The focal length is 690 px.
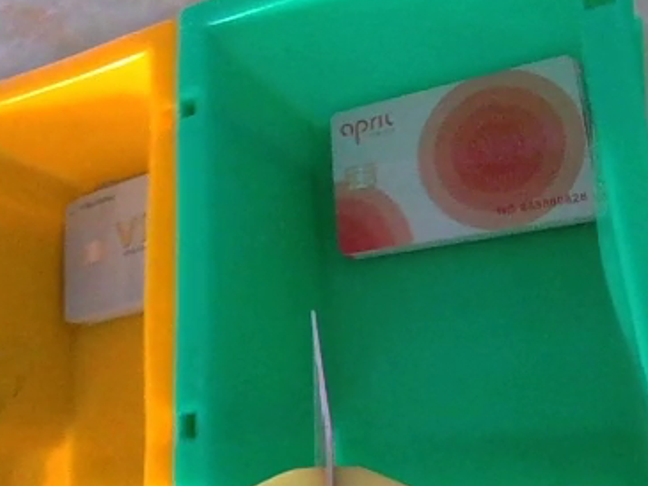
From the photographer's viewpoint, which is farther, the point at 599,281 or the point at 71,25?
the point at 71,25

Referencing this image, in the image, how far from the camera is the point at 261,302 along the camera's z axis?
20.8cm

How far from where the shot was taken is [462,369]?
22.1 cm

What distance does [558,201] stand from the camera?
0.212m

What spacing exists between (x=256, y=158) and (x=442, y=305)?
7.8 centimetres

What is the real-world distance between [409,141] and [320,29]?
0.053m

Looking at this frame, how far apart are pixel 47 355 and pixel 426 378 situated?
15.7 centimetres

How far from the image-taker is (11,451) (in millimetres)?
260

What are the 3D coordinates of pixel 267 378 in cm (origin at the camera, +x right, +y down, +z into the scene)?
(-1.6, 3.9, 20.1)

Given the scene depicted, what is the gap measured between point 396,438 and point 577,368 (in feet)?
0.202

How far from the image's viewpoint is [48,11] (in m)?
0.366

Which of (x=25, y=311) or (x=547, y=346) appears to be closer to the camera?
(x=547, y=346)

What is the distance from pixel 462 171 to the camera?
0.227m

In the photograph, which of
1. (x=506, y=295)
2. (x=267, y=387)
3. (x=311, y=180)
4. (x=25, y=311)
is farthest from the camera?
(x=25, y=311)

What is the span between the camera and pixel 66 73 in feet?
0.754

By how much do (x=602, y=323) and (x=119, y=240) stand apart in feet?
0.612

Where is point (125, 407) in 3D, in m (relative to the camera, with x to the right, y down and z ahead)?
(-0.080, 0.066, 0.277)

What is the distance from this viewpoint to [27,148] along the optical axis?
0.883ft

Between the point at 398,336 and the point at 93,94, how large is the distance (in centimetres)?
13.3

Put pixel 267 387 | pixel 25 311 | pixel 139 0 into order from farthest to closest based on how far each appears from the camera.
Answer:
pixel 139 0 → pixel 25 311 → pixel 267 387

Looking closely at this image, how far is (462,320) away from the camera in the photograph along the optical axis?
22.5cm

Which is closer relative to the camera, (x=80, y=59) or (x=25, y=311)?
(x=80, y=59)

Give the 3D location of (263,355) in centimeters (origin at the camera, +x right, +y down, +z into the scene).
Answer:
(-1.8, 3.3, 20.3)
